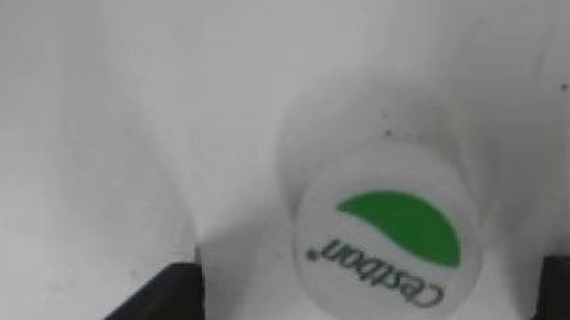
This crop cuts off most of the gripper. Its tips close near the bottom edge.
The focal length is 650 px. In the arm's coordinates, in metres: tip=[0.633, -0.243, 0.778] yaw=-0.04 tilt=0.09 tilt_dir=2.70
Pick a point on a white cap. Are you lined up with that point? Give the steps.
White cap: at (387, 235)
Spot straight below the gripper: (375, 311)
Gap right in the image ≈ 0.003 m
Gap up in the image ≈ 0.028 m
Image right, in the arm's axes = (cos(yaw), sin(yaw)) = (cos(-0.04), sin(-0.04)) = (0.999, -0.040)
Image up, in the arm's axes = (-sin(yaw), cos(yaw)) = (0.040, 0.999)
Move = gap right * image right + gap up * image up = 0.003 * (0.999, -0.040) + 0.028 * (0.040, 0.999) = (0.004, 0.028) m
Target = tip + move = (0.633, -0.243) + (0.004, 0.028) = (0.637, -0.215) m
Distance to move = sqrt(0.004^2 + 0.028^2) = 0.028 m
Lined up (within 0.02 m)? 0.028 >= 0.02, so no
